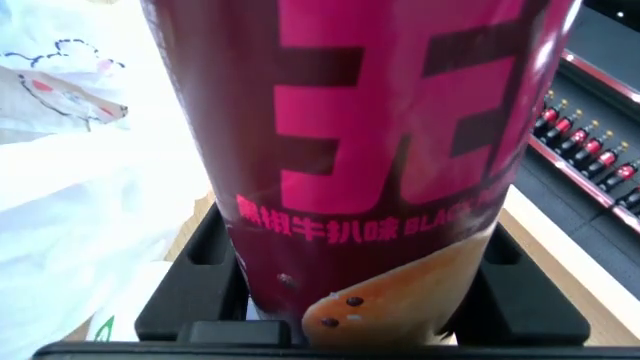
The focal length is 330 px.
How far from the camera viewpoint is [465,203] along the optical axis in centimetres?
5.4

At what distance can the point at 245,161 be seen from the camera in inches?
1.99

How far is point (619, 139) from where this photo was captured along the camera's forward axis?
138.0 centimetres

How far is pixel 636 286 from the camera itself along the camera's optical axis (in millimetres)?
1259

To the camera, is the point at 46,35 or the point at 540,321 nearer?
the point at 540,321

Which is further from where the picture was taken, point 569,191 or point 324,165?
point 569,191

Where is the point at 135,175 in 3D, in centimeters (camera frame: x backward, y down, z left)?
(-19.0, -0.3, 10.7)

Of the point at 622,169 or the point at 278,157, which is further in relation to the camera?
the point at 622,169

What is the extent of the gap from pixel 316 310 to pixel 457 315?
0.036 metres

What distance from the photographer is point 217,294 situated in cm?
7.1

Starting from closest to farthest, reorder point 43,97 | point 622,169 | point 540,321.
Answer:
point 540,321 < point 43,97 < point 622,169

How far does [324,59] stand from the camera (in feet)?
0.128

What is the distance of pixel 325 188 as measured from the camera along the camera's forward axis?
0.049 meters

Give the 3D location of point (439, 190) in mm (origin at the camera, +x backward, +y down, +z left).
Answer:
(-50, 2, -19)

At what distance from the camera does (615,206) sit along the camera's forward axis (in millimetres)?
1324

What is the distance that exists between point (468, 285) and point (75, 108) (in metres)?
0.299

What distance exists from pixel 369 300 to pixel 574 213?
1.729 m

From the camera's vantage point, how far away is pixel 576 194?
1.407m

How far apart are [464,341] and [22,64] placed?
1.062 ft

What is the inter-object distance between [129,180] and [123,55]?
0.142 meters

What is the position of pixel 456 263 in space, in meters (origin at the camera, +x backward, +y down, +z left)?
(-0.063, 0.016, -0.027)

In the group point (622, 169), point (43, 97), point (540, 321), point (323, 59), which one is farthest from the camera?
point (622, 169)

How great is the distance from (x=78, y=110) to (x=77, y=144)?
0.315 feet
